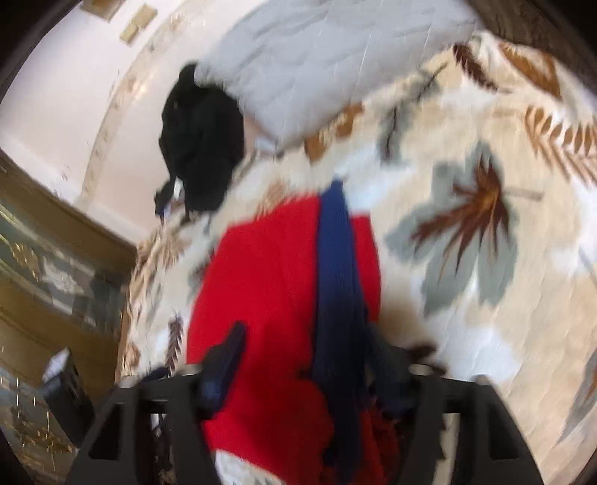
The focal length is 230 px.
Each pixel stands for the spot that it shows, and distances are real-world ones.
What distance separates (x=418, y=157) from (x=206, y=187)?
483 millimetres

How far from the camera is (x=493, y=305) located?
10.9cm

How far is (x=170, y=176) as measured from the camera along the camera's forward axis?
76.3 centimetres

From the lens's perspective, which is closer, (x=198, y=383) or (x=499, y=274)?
(x=198, y=383)

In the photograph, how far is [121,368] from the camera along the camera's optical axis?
0.523 metres

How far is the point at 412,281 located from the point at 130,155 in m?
1.185

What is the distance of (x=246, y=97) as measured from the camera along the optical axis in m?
0.330

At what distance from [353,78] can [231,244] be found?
0.314m

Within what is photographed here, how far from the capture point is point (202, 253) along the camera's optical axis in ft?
1.414

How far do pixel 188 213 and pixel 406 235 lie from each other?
1.813 ft

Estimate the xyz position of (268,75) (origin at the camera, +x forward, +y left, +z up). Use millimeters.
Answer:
(301, 60, 329)

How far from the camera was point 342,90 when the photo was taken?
0.281 metres

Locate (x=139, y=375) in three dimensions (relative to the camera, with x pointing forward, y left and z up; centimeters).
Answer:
(38.9, 38.2, -26.3)

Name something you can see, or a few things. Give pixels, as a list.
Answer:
- navy band [335,269]

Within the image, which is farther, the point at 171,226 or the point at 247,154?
the point at 171,226

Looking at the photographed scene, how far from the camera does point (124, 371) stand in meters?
0.487

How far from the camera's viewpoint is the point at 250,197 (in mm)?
403

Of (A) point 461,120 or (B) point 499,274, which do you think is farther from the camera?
(A) point 461,120
